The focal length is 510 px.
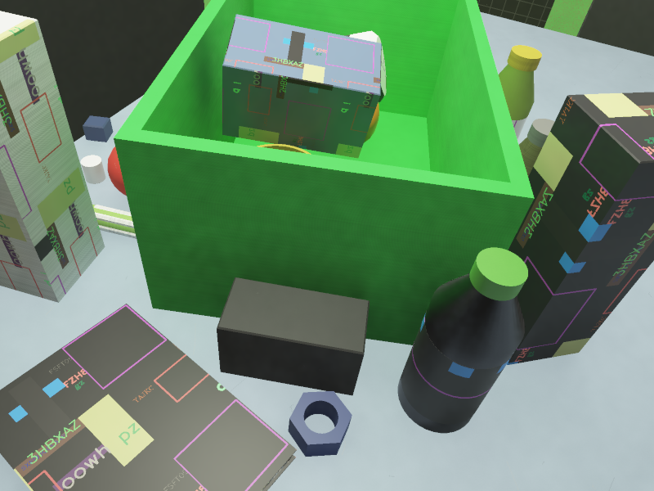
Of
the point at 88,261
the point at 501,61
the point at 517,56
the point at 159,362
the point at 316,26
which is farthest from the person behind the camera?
the point at 501,61

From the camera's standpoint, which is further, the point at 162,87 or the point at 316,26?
the point at 316,26

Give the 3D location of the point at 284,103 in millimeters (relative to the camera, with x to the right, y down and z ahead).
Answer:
(-35, -117, 423)

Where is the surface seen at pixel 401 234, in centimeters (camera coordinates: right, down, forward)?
(5.0, -0.7, 34.6)

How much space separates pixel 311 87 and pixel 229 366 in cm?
22.6

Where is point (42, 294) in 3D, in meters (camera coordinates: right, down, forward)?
(-0.236, 0.040, 0.425)

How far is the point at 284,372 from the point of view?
0.39 metres

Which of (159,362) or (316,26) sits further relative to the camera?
(316,26)

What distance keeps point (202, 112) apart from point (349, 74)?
0.449 ft

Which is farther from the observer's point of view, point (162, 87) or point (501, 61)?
point (501, 61)

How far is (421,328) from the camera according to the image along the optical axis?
347mm

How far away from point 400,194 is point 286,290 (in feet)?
0.39

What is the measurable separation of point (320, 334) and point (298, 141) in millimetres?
186

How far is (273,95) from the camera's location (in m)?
0.42

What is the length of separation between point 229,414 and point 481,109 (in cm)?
30.7

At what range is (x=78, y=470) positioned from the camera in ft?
1.07

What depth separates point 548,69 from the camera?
842 millimetres

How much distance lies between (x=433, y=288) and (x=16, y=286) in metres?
0.34

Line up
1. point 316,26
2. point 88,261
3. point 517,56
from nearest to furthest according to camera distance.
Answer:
point 88,261
point 517,56
point 316,26

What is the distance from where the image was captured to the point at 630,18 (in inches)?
72.66

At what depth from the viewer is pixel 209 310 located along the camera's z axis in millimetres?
428

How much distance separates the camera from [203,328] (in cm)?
42.5

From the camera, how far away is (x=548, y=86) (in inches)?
31.51
